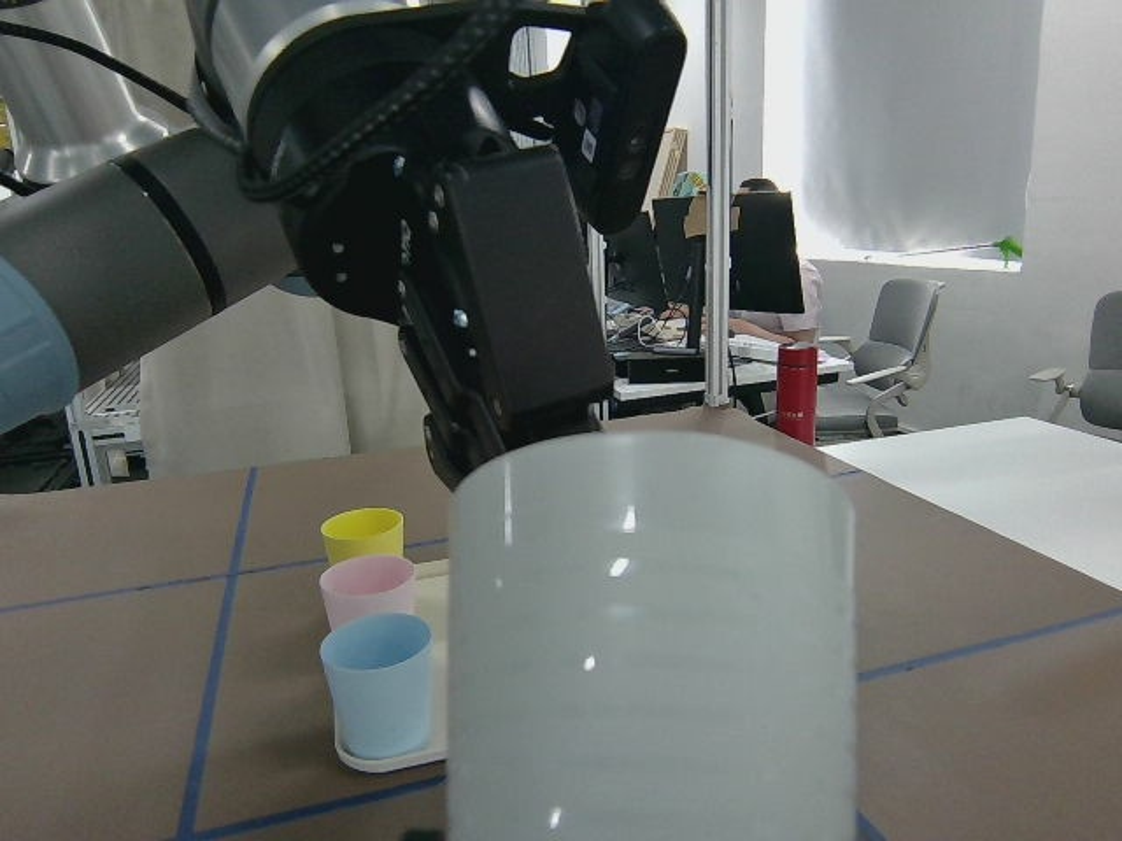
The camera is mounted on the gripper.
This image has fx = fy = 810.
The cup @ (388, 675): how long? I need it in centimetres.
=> About 9.7 centimeters.
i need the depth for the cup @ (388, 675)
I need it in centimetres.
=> About 53.6 centimeters.
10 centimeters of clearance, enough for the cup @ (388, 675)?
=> Yes.
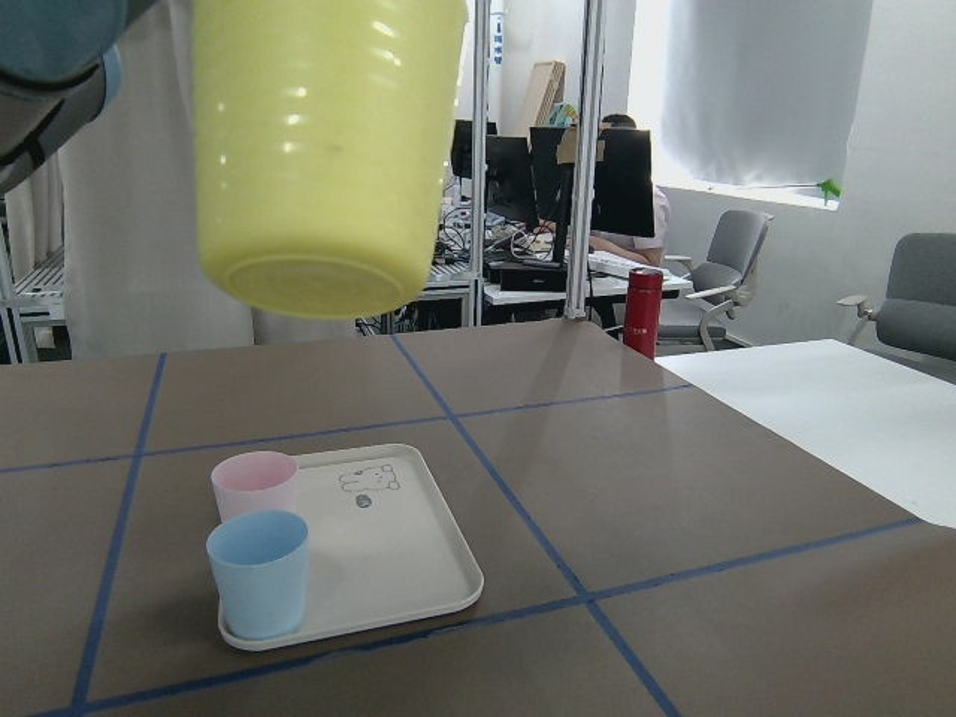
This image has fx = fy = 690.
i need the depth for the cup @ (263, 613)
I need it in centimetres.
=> About 53.0 centimeters.
